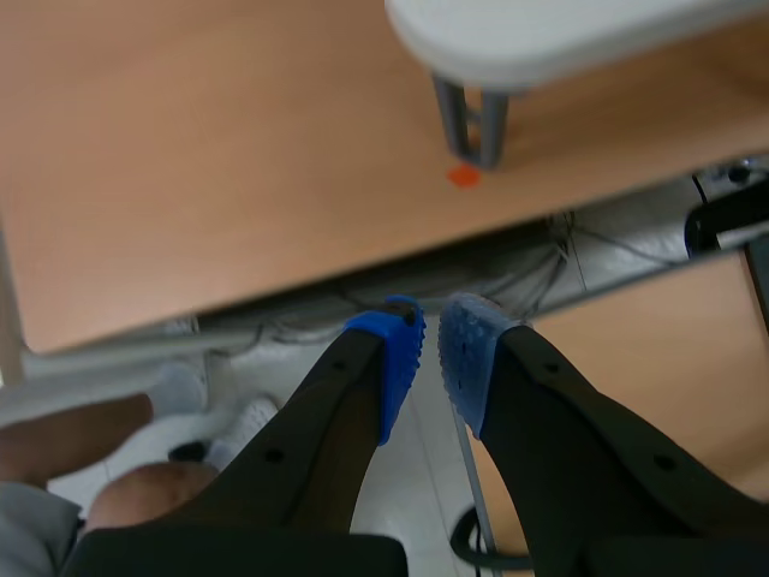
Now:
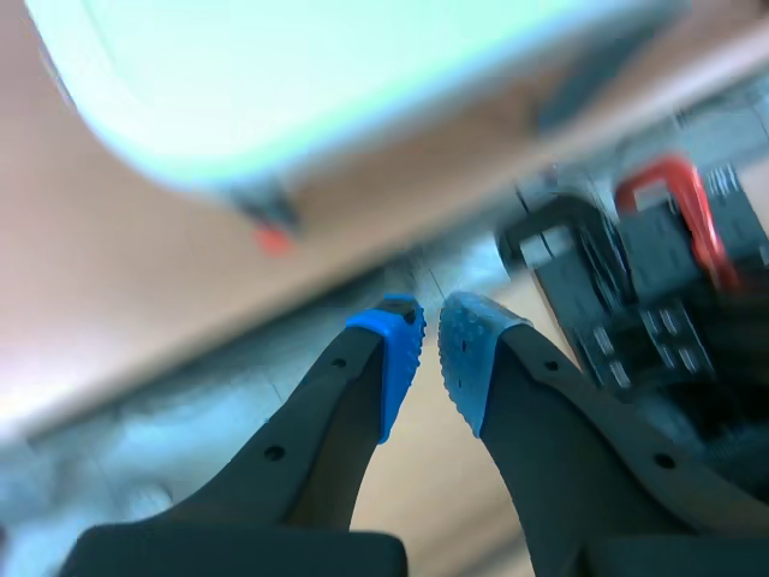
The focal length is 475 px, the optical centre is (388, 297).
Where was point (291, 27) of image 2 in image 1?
out of view
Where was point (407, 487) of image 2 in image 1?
hidden
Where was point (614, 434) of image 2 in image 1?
on the gripper
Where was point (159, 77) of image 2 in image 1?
out of view
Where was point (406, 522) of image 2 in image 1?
hidden
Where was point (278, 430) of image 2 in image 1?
on the gripper
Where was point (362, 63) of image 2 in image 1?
out of view
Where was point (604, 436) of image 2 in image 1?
on the gripper
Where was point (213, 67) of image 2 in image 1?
out of view
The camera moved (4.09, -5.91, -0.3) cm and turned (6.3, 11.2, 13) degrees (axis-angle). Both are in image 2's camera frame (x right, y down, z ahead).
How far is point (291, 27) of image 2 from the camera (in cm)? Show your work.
In image 1: out of view, so can't triangulate
Depth by eye ≈ 18.8 cm
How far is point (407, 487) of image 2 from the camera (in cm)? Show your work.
In image 1: hidden, so can't triangulate
Depth by eye ≈ 39.6 cm
